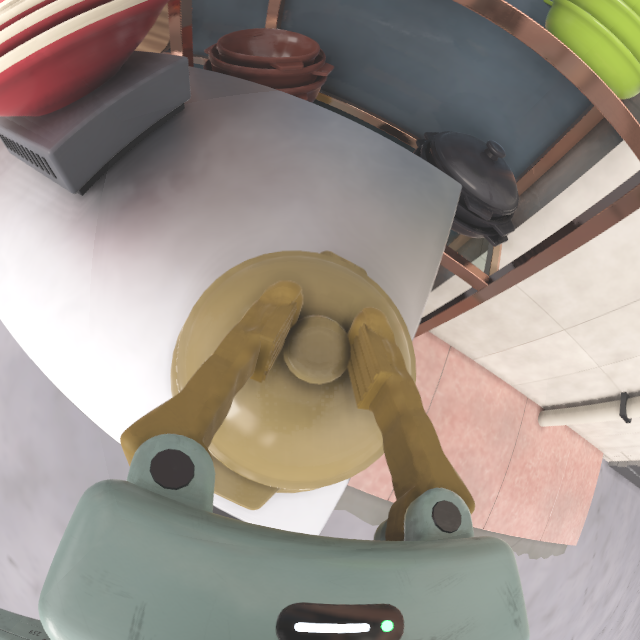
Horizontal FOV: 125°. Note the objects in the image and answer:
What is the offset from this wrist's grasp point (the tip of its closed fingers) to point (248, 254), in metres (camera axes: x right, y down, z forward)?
(-0.071, -0.065, 0.140)

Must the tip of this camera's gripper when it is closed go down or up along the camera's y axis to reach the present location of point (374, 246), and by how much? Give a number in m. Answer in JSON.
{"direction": "up", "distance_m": 0.081}

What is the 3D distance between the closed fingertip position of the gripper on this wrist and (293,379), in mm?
31

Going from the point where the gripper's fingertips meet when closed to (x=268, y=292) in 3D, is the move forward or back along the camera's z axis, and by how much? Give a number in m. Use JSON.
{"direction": "back", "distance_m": 0.018}

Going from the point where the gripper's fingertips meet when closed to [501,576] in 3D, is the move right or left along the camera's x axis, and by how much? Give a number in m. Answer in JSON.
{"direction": "right", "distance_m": 0.033}

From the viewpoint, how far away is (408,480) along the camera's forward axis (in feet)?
0.245

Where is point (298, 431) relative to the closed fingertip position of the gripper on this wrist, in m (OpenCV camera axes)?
(-0.012, 0.053, -0.002)

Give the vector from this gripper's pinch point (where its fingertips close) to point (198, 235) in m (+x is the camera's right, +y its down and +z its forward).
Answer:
(-0.124, -0.086, 0.135)

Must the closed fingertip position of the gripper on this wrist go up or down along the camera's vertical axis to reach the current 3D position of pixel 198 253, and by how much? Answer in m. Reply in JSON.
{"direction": "up", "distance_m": 0.066}

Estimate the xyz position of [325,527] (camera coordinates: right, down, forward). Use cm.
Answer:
(2.2, 82.8, 96.9)

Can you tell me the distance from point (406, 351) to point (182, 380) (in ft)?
0.431

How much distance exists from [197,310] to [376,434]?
0.404 feet

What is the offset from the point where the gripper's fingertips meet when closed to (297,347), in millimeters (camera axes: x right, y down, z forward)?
(-11, 11, -11)

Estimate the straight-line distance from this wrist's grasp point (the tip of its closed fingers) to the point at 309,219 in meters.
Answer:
0.200

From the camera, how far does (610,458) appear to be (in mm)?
1319

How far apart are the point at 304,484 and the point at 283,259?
13.1 cm

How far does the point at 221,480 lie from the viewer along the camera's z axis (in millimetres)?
164

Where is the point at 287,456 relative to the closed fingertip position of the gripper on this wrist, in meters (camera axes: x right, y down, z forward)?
(-0.018, 0.067, -0.001)

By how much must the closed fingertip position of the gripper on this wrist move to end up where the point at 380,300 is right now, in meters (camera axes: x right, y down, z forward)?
(0.035, -0.013, 0.040)

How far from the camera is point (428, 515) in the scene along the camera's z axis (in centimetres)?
5.6
